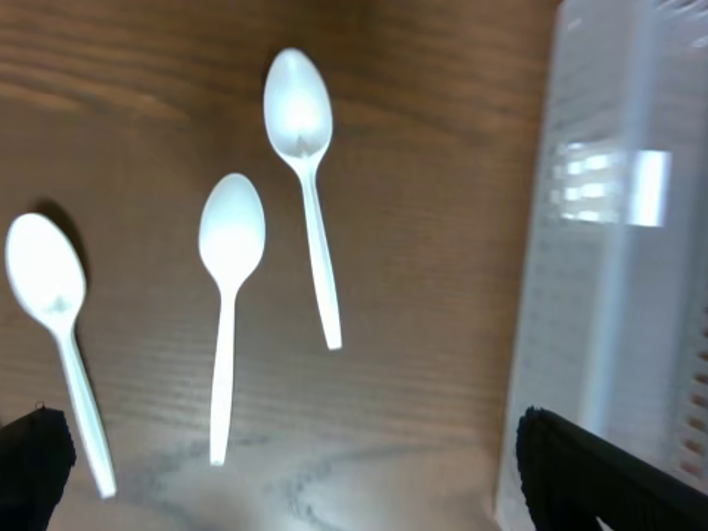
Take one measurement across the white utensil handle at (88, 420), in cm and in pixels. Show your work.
True span ≈ 9.9 cm
Opposite edges: (66, 335), (109, 496)
Apparent span = √((109 − 66)² + (496 − 335)²) = 167 px
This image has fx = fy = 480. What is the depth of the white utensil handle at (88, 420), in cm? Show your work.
Depth = focal length × true span ÷ apparent span = 480 × 9.9 ÷ 167 = 28.5 cm
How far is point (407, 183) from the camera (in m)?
0.282
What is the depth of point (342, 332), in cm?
28.4
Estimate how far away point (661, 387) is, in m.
0.294
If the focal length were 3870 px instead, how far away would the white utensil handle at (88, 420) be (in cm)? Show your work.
Depth = focal length × true span ÷ apparent span = 3870 × 9.9 ÷ 167 = 229.4 cm
